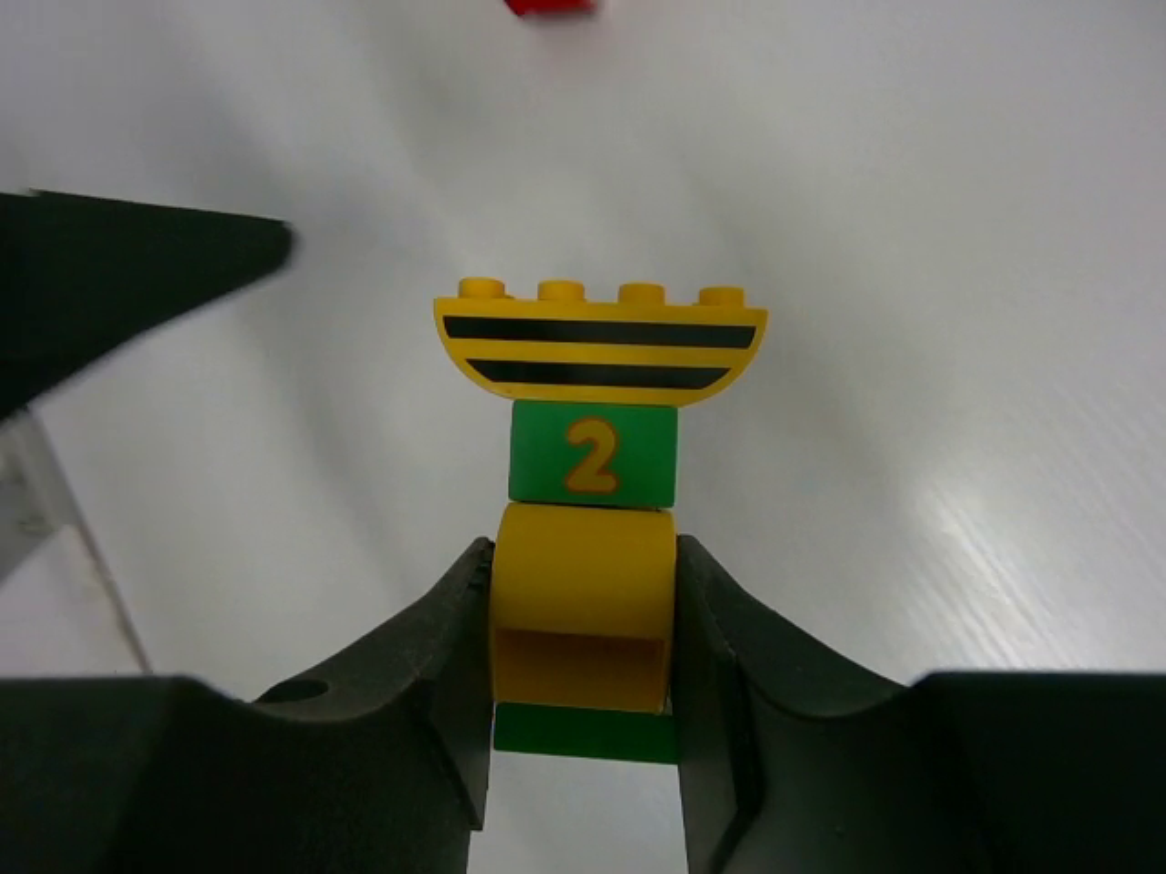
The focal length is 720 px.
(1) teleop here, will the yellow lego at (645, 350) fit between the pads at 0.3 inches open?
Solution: No
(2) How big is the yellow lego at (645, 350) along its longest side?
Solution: 5.9 centimeters
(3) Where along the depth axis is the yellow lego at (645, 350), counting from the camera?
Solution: 13.4 centimeters
